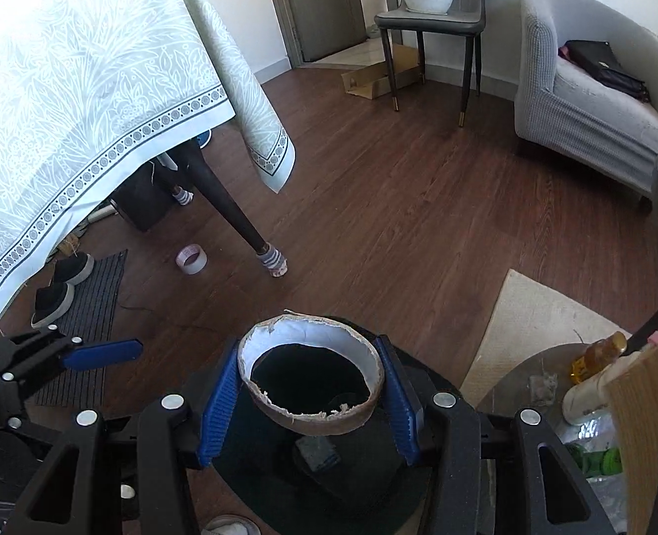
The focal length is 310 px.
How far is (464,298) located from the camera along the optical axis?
0.620 meters

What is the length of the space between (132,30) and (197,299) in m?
0.646

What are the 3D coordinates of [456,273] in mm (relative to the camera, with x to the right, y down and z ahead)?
(295, 14, 662)

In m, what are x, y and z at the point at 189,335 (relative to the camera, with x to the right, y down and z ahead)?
(-0.337, 0.168, 0.672)

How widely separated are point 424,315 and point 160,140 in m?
0.570

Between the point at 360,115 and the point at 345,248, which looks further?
the point at 360,115

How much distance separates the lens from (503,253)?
668 mm

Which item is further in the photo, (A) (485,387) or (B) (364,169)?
(B) (364,169)

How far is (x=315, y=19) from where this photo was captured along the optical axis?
5.489ft

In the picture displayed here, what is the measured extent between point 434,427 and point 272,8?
2255 mm

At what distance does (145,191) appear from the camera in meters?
0.871

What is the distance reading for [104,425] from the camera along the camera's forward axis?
57 mm

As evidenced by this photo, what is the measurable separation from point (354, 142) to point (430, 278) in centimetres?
62.6

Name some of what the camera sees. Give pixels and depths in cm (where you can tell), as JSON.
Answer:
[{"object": "cloth-covered table", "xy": [61, 102]}, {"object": "torn cardboard tape ring", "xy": [373, 375]}, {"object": "chair", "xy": [433, 23], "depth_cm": 76.4}, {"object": "sofa", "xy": [596, 87]}, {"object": "bin", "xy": [259, 474]}]

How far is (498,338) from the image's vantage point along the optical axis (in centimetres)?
54.9

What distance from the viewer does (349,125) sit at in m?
1.135

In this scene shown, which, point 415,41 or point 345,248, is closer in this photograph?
point 345,248

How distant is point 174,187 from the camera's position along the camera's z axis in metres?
0.934
